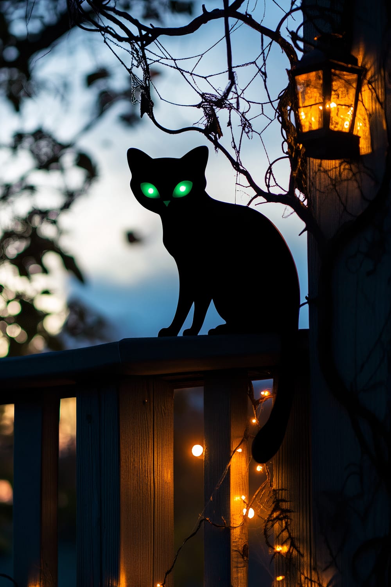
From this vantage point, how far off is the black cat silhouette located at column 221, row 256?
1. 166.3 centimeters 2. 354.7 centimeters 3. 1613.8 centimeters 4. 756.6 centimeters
1. 166.3 centimeters

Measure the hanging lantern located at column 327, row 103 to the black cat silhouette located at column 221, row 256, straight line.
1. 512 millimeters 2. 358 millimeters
2. 358 millimeters

